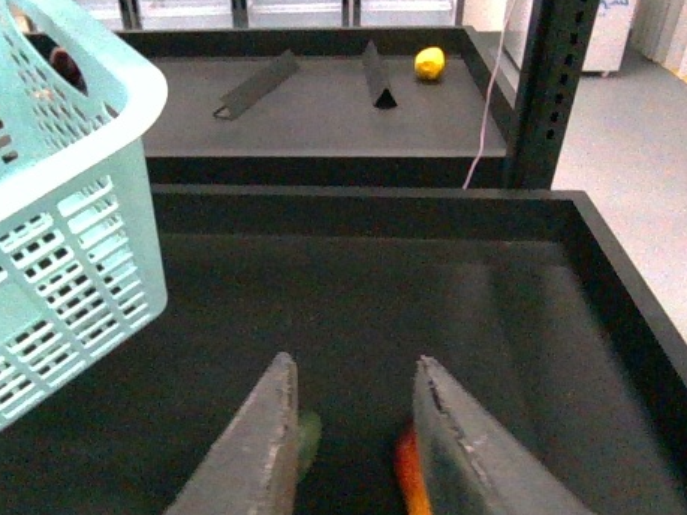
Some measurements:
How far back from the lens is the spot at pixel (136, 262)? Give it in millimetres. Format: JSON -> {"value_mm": 334}
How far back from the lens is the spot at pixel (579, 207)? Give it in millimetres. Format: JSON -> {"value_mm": 830}
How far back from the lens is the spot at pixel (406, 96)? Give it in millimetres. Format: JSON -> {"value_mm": 1309}
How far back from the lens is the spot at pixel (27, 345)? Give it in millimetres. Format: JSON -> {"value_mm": 317}
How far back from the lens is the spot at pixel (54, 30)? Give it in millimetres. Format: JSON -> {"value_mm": 310}
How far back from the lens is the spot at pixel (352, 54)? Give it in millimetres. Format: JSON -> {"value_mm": 1552}
